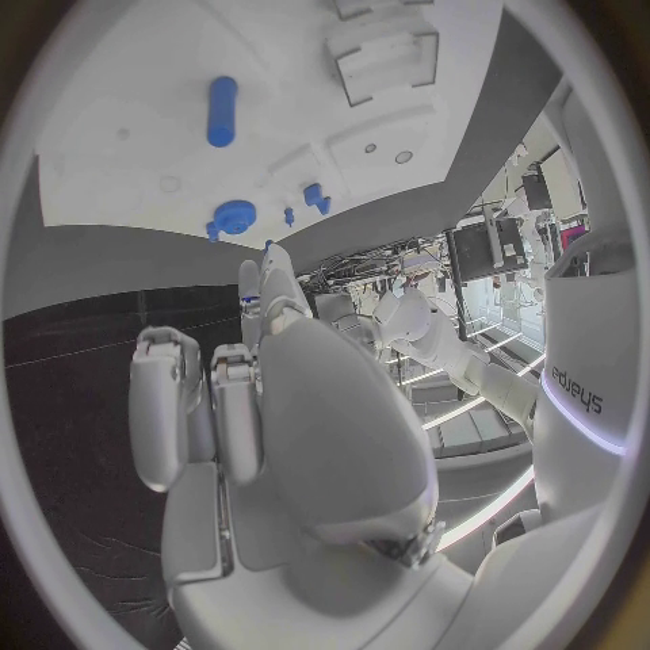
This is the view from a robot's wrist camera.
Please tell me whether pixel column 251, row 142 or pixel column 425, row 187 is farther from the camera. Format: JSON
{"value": "pixel column 425, row 187"}
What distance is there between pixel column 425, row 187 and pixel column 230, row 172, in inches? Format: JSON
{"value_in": 12.3}
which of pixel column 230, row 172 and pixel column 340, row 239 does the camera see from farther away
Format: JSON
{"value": "pixel column 340, row 239"}
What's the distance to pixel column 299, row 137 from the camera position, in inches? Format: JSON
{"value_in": 5.4}
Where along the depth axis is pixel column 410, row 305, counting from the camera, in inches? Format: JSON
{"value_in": 11.7}
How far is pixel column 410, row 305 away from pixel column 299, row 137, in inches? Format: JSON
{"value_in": 10.5}
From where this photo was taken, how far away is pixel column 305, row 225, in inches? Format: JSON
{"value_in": 13.5}
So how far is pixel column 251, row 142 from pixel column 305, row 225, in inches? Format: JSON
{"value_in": 8.7}
